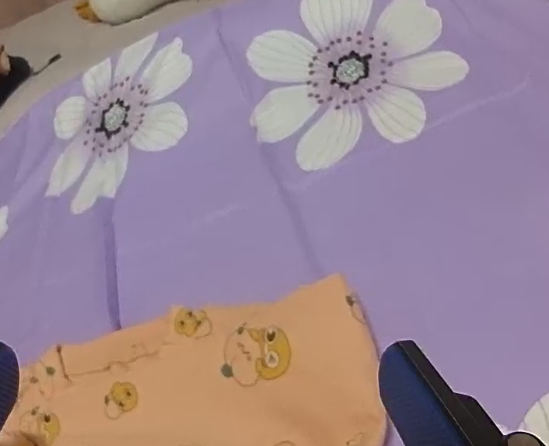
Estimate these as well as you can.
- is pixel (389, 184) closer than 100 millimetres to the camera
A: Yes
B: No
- B
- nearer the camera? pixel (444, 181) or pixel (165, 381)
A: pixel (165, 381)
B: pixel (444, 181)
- A
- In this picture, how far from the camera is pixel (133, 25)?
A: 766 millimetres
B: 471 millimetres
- A
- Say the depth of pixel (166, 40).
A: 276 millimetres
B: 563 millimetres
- B
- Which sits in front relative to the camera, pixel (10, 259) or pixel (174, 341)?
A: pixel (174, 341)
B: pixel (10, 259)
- A
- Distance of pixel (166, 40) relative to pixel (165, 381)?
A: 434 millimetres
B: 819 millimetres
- A
